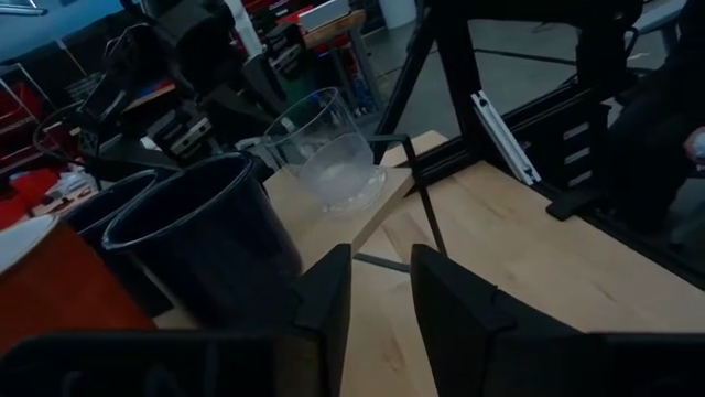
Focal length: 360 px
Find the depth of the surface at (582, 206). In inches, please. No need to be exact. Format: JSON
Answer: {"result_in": 16}
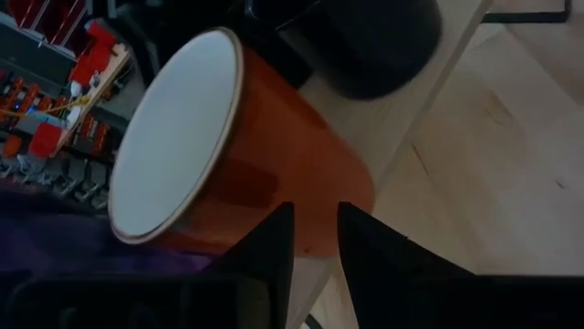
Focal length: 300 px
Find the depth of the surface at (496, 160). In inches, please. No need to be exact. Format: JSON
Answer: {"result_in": 11}
